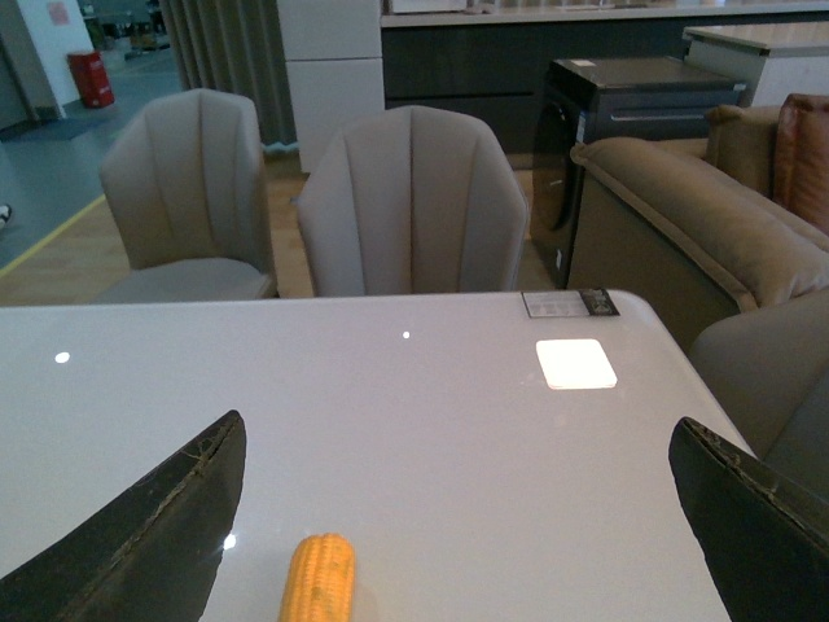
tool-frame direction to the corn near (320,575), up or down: Down.
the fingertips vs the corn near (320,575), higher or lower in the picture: Higher.
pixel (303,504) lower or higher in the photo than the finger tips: Lower.
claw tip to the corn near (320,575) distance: 0.321 meters.
